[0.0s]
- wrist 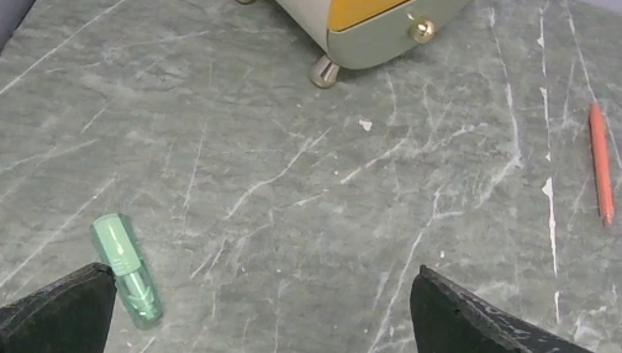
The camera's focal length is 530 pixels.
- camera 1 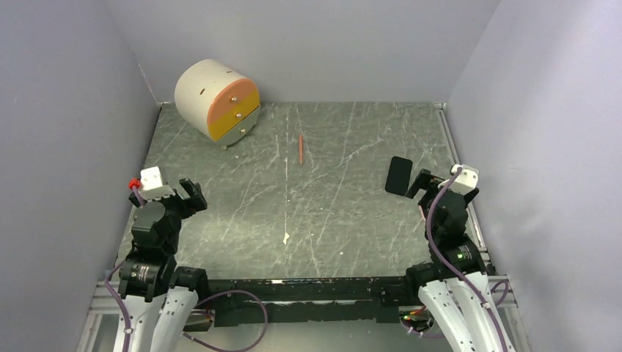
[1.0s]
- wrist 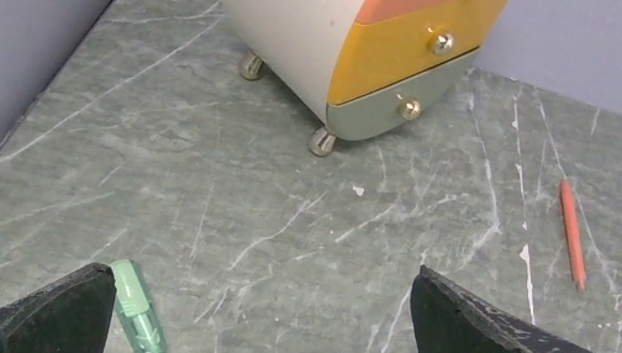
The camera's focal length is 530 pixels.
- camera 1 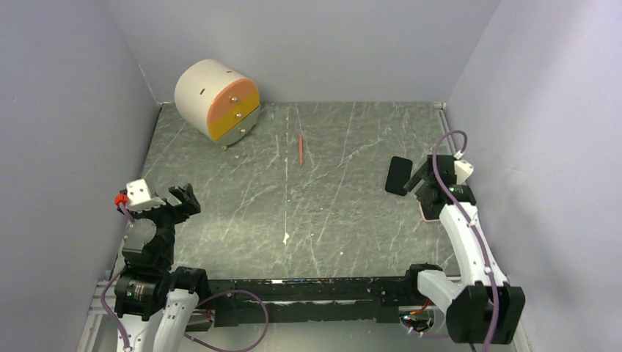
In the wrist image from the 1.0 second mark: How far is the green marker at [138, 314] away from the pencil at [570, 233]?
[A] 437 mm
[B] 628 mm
[A] 437 mm
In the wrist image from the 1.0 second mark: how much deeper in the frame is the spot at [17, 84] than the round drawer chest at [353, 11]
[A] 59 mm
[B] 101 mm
[B] 101 mm
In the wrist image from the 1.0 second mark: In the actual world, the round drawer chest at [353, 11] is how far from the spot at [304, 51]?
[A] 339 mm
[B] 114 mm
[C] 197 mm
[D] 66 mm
[D] 66 mm
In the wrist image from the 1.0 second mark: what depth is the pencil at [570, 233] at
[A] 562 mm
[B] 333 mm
[A] 562 mm
